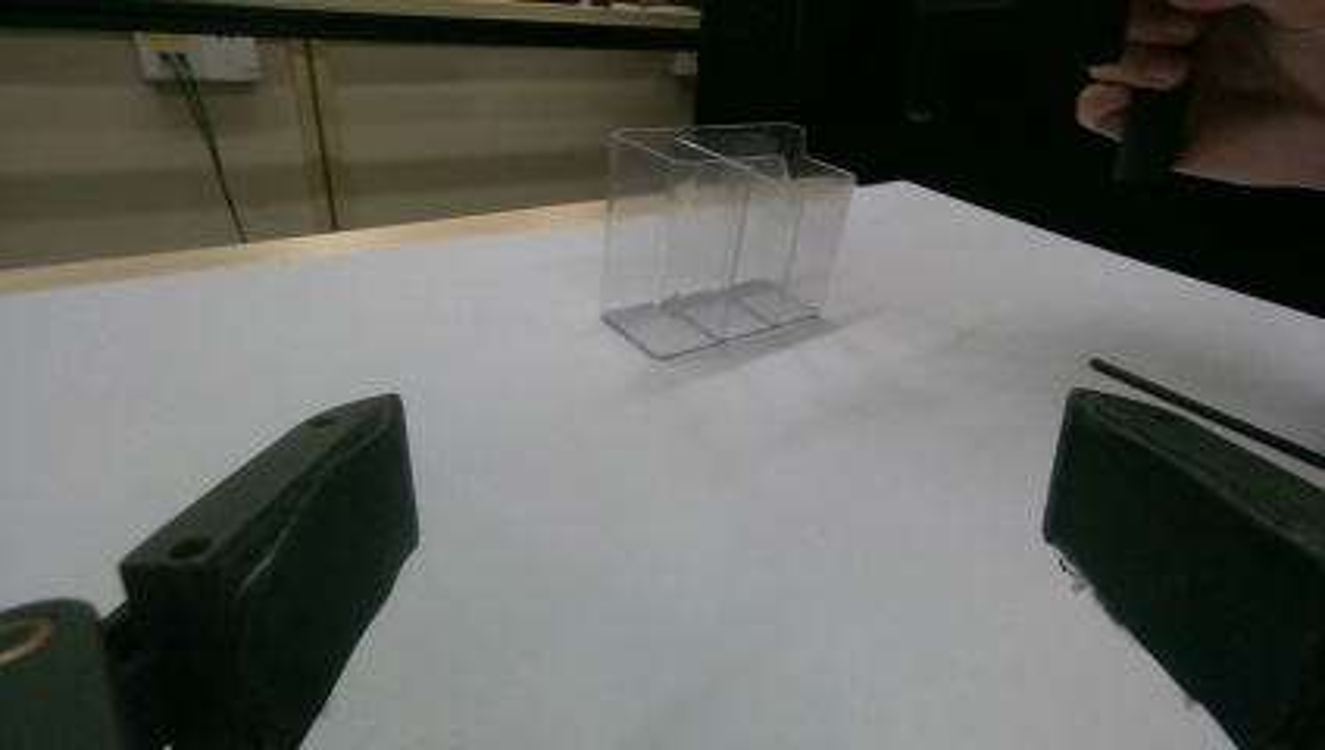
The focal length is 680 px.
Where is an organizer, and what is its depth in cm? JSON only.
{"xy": [723, 204], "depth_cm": 31.7}
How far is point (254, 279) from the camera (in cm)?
37.5
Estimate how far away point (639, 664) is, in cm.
19.6
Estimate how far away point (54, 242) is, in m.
1.15
